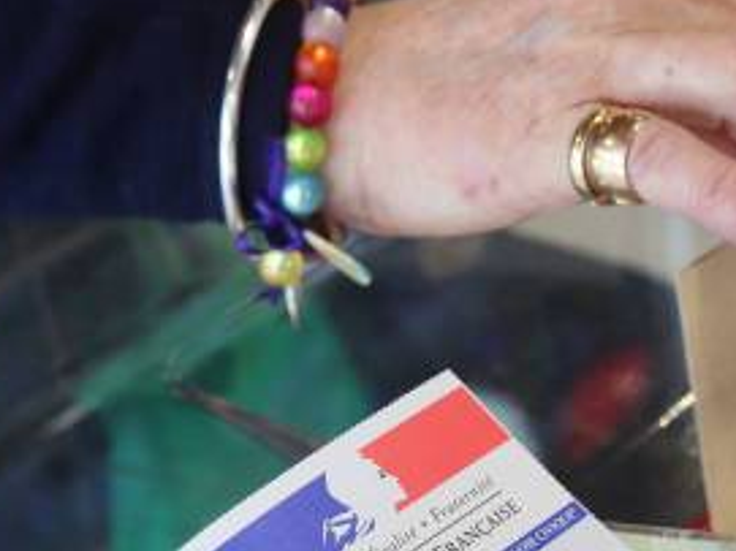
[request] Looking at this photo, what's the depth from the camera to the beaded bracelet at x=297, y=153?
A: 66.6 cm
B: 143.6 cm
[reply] A
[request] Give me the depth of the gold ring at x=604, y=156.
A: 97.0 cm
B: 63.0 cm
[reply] B
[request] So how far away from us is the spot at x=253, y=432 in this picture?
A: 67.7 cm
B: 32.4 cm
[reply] A
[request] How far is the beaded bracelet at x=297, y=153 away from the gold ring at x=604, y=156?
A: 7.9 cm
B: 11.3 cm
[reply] A
